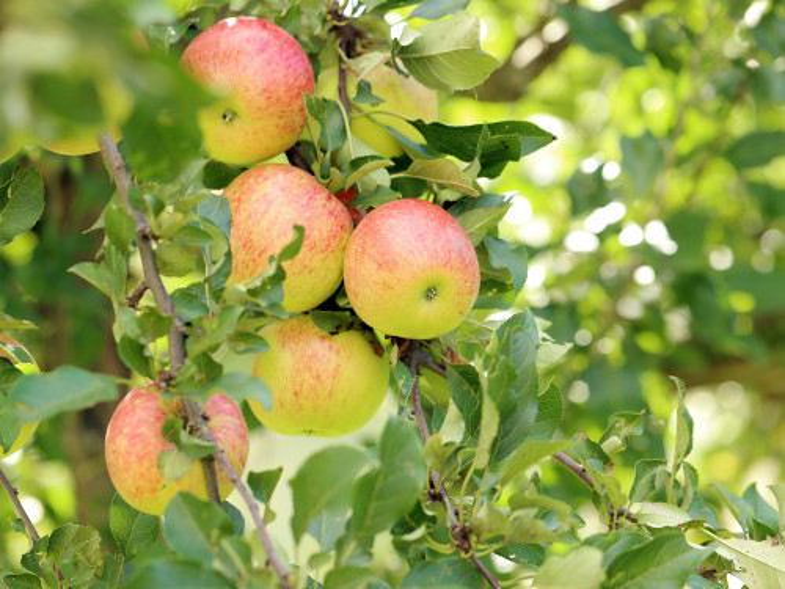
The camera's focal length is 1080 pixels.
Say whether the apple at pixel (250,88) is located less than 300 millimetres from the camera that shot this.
nope

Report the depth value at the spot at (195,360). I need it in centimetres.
45.4

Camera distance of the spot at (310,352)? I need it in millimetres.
567

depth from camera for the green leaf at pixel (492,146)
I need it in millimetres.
570

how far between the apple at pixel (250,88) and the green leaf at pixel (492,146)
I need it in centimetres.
13.0

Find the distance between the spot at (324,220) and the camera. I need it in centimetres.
54.8

